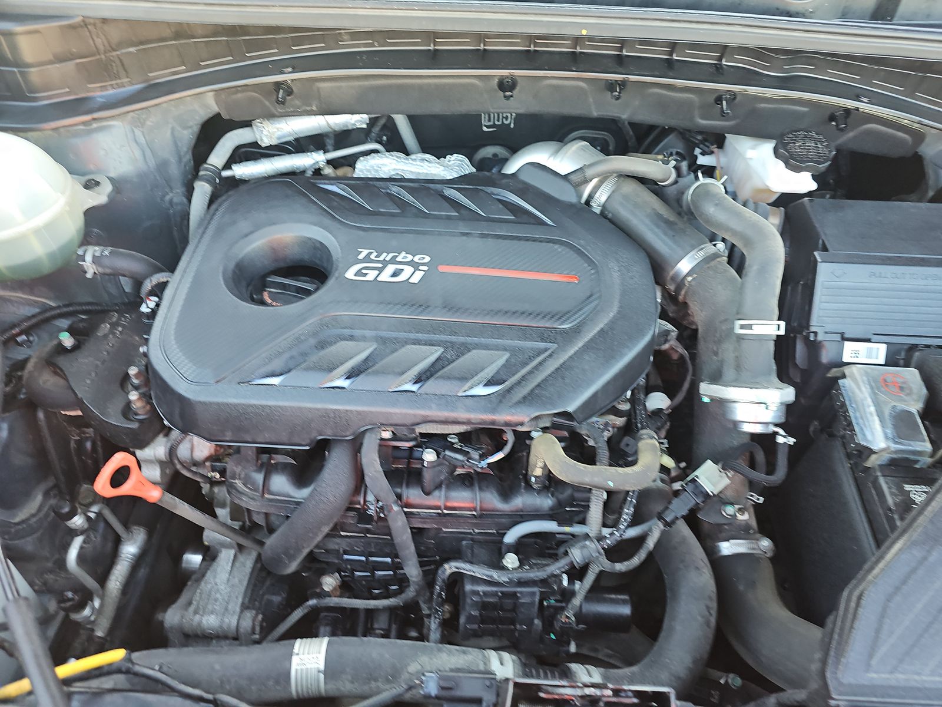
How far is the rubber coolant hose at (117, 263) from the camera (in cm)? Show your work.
Edge pixels: (76, 261), (164, 267)
Actual size ~ 9.9 cm
Apparent size = sqrt((164 - 76)**2 + (267 - 261)**2) = 88 px
Focal length ~ 630 px
Distance from the camera = focal length * actual size / apparent size = 630 * 9.9 / 88 = 70.9 cm
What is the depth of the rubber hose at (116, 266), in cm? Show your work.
Edge pixels: (76, 259), (164, 266)
Actual size ~ 9.9 cm
Apparent size = sqrt((164 - 76)**2 + (266 - 259)**2) = 88 px
Distance from the camera = focal length * actual size / apparent size = 630 * 9.9 / 88 = 70.9 cm
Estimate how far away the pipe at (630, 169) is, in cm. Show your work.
Edge pixels: (565, 175), (675, 172)
Actual size ~ 13.0 cm
Apparent size = sqrt((675 - 565)**2 + (175 - 172)**2) = 110 px
Distance from the camera = focal length * actual size / apparent size = 630 * 13.0 / 110 = 74.5 cm
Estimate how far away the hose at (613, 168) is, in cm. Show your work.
Edge pixels: (565, 175), (676, 172)
Actual size ~ 13.1 cm
Apparent size = sqrt((676 - 565)**2 + (175 - 172)**2) = 111 px
Distance from the camera = focal length * actual size / apparent size = 630 * 13.1 / 111 = 74.4 cm
